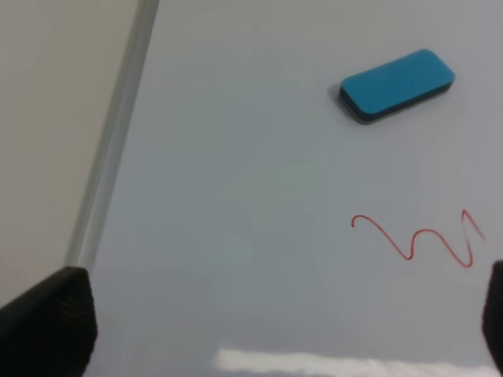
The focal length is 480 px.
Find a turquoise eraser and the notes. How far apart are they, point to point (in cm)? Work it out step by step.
Turquoise eraser: at (397, 86), depth ≈ 45.9 cm
Notes: at (413, 240), depth ≈ 38.7 cm
Difference in the image plane ≈ 14.1 cm
Depth difference = 45.9 - 38.7 = 7.2 cm
Straight-line distance = sqrt(difference in the image plane^2 + depth difference^2) = sqrt(14.1^2 + 7.2^2) = 15.8 cm
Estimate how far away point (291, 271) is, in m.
0.36
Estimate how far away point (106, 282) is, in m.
0.34
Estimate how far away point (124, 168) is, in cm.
40.9
